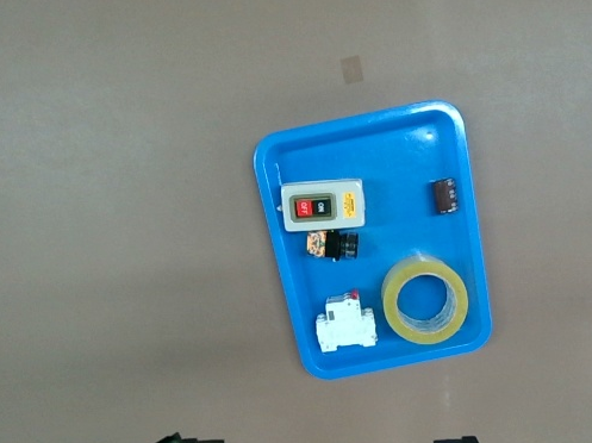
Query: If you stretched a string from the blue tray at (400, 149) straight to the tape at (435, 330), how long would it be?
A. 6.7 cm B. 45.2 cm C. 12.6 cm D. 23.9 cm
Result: D. 23.9 cm
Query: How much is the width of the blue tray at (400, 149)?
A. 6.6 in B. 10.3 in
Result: B. 10.3 in
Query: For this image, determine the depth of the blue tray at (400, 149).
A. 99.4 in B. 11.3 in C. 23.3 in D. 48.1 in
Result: C. 23.3 in
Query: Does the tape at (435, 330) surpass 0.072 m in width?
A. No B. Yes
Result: B. Yes
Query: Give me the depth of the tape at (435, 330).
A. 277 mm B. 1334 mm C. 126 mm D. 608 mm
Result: D. 608 mm
